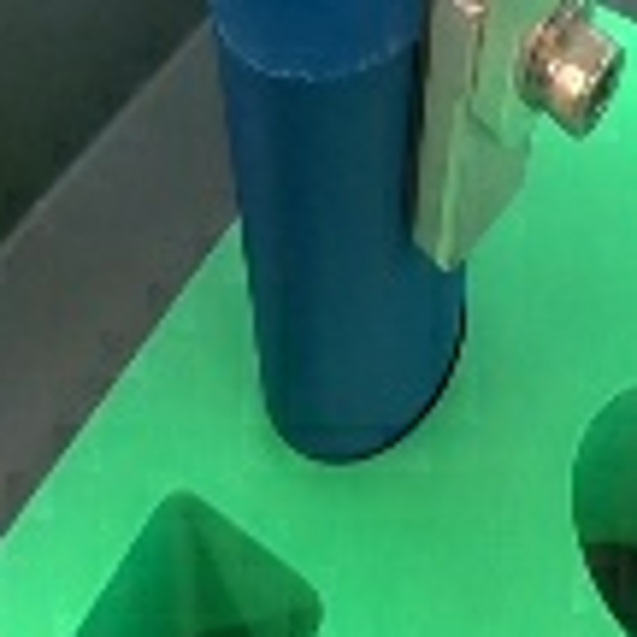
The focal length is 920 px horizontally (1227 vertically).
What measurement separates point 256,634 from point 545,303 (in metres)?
0.082

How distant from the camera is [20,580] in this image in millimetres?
164

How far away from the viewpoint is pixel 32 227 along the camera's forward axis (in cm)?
27.3

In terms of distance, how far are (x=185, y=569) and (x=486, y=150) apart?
0.101 meters

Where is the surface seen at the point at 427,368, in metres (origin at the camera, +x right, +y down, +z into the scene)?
(0.020, 0.007, 0.170)

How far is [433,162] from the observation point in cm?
12.1

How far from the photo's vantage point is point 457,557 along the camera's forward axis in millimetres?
171

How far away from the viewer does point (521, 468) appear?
18.1cm

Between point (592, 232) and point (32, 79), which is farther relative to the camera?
point (32, 79)

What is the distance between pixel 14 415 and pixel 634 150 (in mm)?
166

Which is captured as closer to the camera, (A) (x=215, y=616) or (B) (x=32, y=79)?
(A) (x=215, y=616)

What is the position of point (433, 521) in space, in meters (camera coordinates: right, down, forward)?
(0.022, 0.029, 0.174)

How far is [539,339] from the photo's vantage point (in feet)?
0.648

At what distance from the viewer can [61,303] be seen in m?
0.259

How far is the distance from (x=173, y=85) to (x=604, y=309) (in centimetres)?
16.3

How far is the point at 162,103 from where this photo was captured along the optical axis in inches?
11.92

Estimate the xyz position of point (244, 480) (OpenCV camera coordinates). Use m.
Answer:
(-0.014, 0.023, 0.177)

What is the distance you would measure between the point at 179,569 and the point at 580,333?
0.305 ft

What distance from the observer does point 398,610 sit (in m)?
0.165

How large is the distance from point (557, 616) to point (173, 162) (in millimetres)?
170
